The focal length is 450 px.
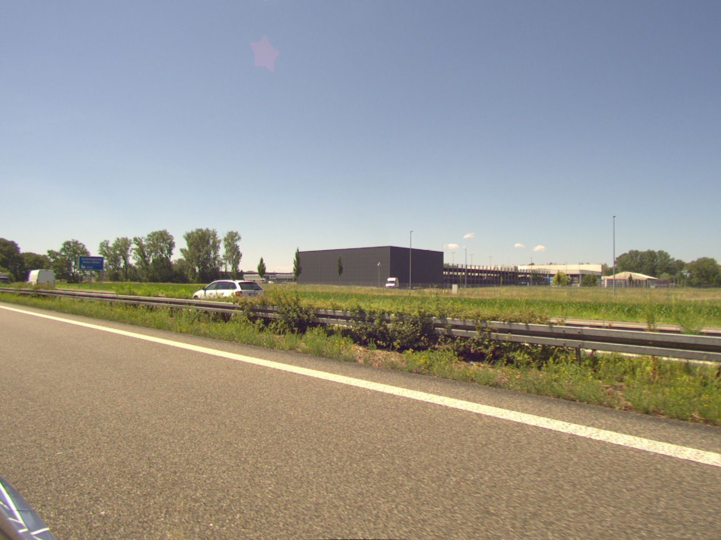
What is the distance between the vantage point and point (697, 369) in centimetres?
635

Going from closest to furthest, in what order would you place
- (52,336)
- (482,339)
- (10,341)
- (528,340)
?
(528,340)
(482,339)
(10,341)
(52,336)

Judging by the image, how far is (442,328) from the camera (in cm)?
823

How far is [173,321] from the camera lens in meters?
15.1

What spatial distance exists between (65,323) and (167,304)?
3198 millimetres

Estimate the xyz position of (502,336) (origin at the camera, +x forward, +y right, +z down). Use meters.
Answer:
(7.42, 2.35, 1.06)

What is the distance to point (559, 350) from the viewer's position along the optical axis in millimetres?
7097

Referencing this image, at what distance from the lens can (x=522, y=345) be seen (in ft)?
24.3

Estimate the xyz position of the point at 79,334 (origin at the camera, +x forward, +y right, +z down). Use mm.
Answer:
(11951, -7474, 1660)

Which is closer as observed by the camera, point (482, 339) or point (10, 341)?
point (482, 339)

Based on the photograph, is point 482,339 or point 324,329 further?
point 324,329

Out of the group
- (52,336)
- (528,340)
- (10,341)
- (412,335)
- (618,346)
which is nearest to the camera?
(618,346)

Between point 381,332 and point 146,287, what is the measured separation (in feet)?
40.1

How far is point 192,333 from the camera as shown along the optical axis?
37.6ft

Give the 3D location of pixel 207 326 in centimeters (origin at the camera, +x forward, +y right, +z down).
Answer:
(1222, -416, 151)

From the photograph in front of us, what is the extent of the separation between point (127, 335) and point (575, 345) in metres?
10.3

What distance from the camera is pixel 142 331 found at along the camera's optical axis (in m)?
12.2

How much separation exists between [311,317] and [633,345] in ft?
21.3

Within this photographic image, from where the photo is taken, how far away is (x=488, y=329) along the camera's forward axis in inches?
294

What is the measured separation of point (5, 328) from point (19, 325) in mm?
935

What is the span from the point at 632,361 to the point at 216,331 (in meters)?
9.01

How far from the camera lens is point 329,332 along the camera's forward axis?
10.5m

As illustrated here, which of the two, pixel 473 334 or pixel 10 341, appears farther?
pixel 10 341
